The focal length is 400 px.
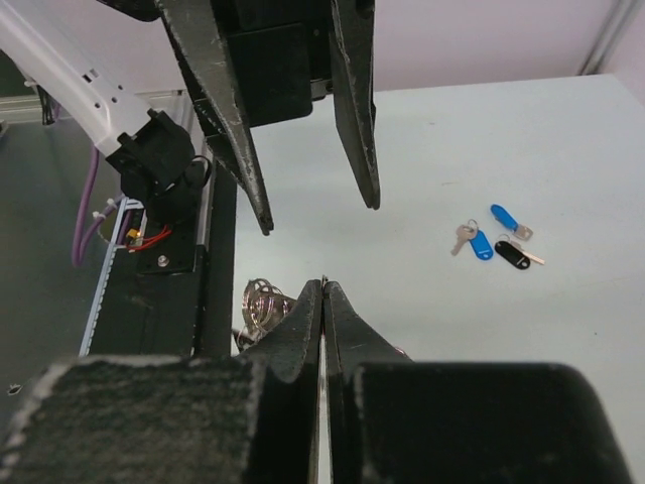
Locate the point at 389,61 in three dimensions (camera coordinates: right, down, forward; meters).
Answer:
(0.113, -0.333, 0.711)

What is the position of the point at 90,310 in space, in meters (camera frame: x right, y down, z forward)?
(-0.283, 0.078, 0.467)

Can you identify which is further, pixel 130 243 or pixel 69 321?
pixel 130 243

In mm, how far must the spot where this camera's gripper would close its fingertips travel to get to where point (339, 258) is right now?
358

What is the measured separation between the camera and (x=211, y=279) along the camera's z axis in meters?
0.499

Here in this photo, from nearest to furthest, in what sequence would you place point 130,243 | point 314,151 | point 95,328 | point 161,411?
point 161,411 → point 95,328 → point 130,243 → point 314,151

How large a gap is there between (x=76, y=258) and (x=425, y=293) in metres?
0.446

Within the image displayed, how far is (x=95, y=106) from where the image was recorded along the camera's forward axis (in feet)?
1.323

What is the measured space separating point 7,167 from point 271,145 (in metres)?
0.425

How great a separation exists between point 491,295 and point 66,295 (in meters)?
0.517

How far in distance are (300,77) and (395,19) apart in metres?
0.551

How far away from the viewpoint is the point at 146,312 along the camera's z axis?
46.3 centimetres

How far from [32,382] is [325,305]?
455 millimetres

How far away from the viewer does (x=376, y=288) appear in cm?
47.9

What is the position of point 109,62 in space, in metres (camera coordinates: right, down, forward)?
(-0.379, -0.318, 0.678)

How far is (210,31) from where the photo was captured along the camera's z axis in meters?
0.154

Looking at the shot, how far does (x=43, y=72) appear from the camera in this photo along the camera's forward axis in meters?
0.380

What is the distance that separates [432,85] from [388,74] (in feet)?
0.308

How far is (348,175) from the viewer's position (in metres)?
0.593

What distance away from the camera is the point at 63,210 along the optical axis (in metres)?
0.565

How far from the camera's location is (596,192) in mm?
559

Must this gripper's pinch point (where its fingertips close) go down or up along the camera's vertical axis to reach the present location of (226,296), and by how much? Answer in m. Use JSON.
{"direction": "down", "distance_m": 0.047}

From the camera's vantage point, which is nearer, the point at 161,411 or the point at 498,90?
the point at 161,411

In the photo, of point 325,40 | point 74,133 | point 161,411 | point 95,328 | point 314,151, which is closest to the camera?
point 161,411

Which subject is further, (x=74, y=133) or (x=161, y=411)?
(x=74, y=133)

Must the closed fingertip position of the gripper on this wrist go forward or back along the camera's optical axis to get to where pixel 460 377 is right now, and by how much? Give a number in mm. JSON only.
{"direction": "back", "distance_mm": 116}

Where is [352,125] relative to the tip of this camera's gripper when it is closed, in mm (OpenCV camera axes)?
(12, -68, 20)
